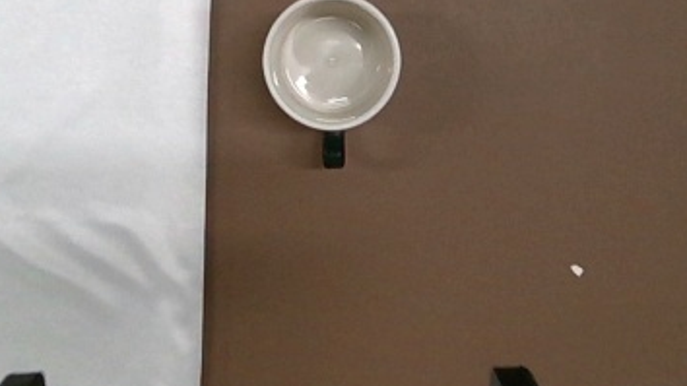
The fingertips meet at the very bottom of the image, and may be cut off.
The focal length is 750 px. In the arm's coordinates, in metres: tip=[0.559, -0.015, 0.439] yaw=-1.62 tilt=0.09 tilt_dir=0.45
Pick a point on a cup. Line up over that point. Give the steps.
Cup: at (330, 61)
Where the gripper would land: (325, 162)
Gap right in the image ≈ 0.006 m
Gap up in the image ≈ 0.079 m
Image right, in the arm's axes = (cos(yaw), sin(yaw)) = (cos(-1.62), sin(-1.62)) = (-0.049, -0.999)
Image up, in the arm's axes = (-sin(yaw), cos(yaw)) = (0.999, -0.049)
Move = gap right * image right + gap up * image up = 0.006 * (-0.049, -0.999) + 0.079 * (0.999, -0.049) = (0.079, -0.010) m
Goal = tip + move = (0.559, -0.015) + (0.079, -0.010) = (0.638, -0.025) m
Length of the move = sqrt(0.079^2 + (-0.010)^2) = 0.080 m
Lined up already (within 0.02 m)? 0.080 >= 0.02, so no
